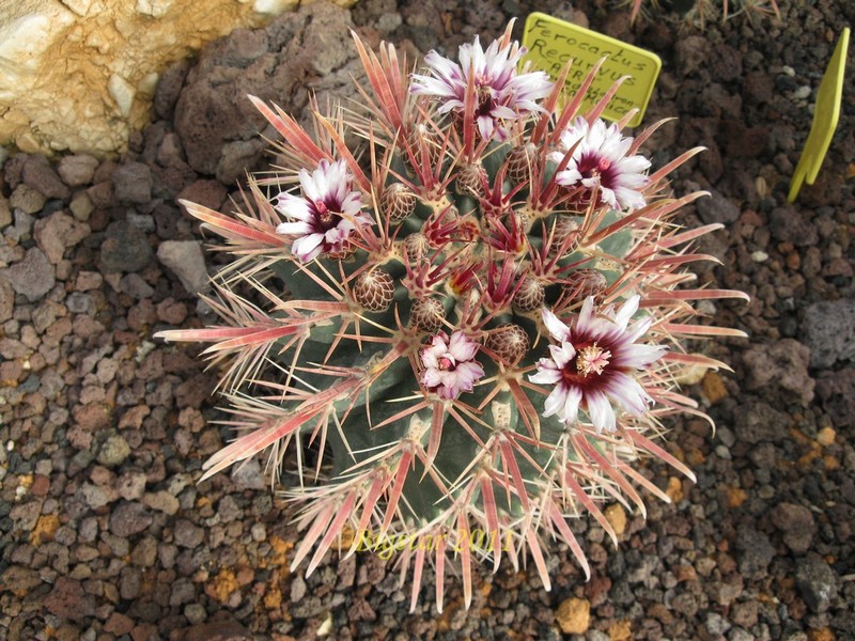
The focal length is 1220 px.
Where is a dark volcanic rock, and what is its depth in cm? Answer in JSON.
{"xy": [780, 368], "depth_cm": 61.4}
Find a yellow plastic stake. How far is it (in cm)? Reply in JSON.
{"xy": [823, 121], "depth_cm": 58.8}
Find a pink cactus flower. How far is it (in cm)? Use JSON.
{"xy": [487, 86], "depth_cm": 47.1}
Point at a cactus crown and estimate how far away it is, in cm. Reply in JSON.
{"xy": [455, 312], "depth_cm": 46.4}
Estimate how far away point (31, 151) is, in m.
0.62
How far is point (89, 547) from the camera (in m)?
0.55
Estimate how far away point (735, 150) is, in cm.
67.7
